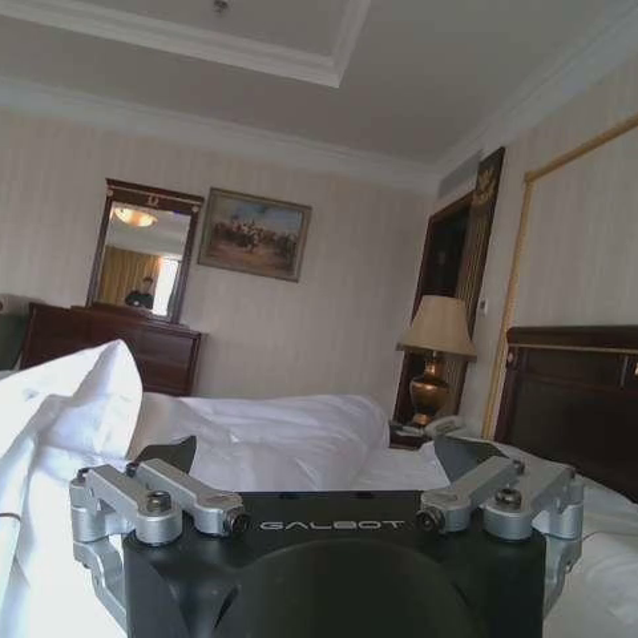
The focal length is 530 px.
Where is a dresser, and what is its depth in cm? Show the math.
Location: (166, 348)
Opposite edges: (28, 330), (196, 363)
Apparent size = √((196 − 28)² + (363 − 330)²) = 171 px
Actual size ≈ 115.4 cm
Depth = focal length × actual size ÷ apparent size = 530 × 115.4 ÷ 171 = 357.7 cm
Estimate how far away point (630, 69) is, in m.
2.016
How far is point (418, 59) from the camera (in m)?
2.762
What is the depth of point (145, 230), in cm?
402.0
